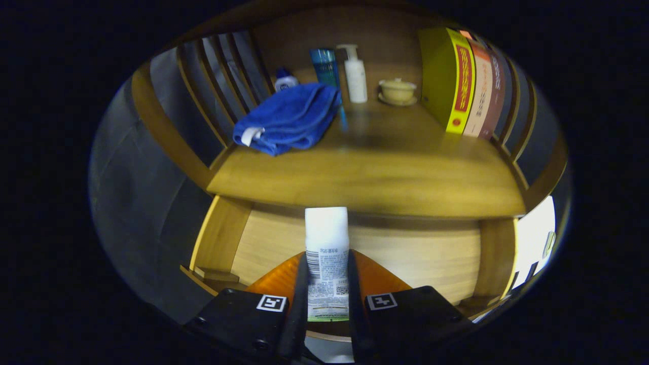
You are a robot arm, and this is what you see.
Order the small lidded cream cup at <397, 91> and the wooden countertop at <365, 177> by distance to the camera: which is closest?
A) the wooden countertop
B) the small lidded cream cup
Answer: A
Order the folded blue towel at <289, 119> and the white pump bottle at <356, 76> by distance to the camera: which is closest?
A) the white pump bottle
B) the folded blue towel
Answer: B
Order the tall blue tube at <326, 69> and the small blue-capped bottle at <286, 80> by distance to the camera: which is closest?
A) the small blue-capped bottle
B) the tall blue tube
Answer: B
